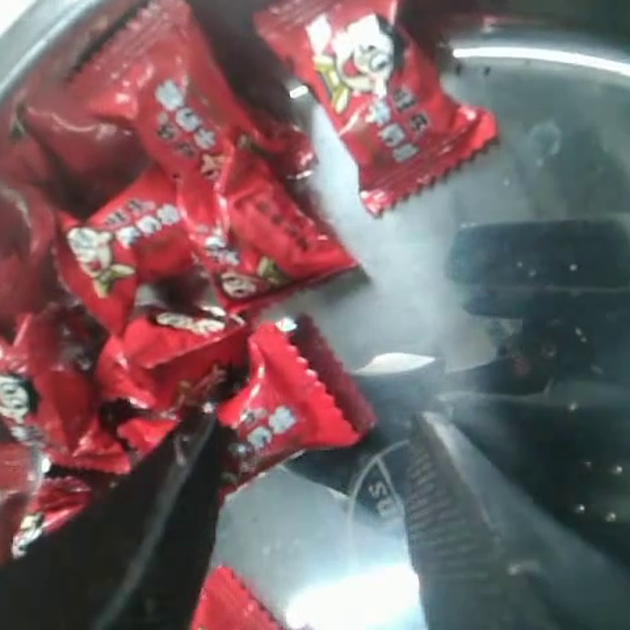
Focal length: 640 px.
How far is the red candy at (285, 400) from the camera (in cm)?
12.4
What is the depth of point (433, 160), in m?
0.121
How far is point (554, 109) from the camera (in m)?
0.118
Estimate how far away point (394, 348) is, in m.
0.131
